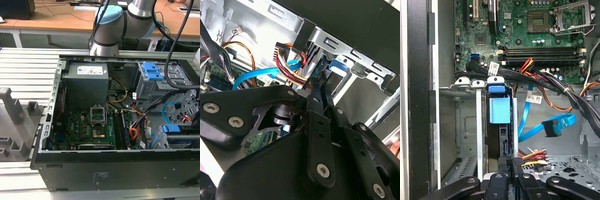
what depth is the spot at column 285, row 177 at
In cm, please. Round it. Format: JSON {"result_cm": 6}
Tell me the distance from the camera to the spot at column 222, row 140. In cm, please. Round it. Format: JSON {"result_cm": 7}
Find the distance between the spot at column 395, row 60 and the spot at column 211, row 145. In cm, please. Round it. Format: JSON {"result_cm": 14}
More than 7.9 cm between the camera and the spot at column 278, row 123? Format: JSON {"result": true}
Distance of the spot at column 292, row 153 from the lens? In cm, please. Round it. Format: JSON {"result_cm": 7}
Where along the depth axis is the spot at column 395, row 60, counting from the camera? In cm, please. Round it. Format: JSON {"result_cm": 13}
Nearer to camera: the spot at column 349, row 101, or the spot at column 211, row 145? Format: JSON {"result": "spot at column 211, row 145"}
